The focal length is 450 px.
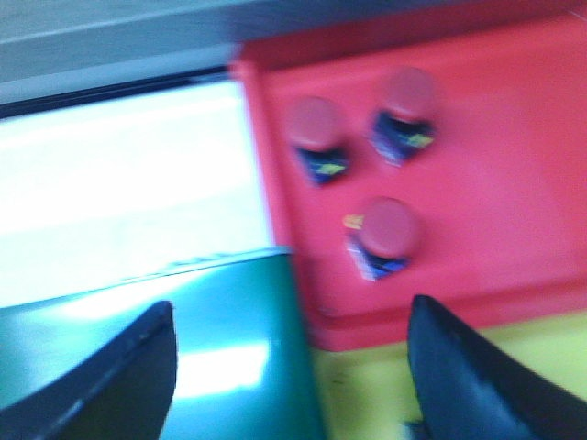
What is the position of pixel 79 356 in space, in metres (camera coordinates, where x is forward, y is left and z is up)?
(0.264, 0.122, -0.085)

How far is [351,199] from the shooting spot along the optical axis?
357mm

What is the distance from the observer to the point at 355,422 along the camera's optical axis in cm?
31.0

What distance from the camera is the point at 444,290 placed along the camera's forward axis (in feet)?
1.094

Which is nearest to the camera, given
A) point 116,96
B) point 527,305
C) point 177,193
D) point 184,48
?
point 527,305

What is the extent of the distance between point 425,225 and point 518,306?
8.5 cm

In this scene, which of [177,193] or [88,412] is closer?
[88,412]

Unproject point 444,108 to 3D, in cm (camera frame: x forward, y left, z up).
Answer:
(37.8, -12.8, 8.4)

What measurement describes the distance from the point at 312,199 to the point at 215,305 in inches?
4.97

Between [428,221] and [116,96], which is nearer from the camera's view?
[428,221]

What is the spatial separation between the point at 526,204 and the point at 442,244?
2.86 inches

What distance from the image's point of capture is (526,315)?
0.296 meters

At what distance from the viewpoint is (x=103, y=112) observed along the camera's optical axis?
1.284 ft

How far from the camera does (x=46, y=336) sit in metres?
0.268

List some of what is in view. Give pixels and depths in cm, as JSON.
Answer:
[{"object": "yellow tray", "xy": [367, 395], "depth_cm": 31.4}, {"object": "red tray", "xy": [514, 165], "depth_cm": 36.1}]

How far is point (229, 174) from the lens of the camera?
37.0cm

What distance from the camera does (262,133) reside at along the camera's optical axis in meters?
0.345

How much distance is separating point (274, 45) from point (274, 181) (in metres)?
0.111
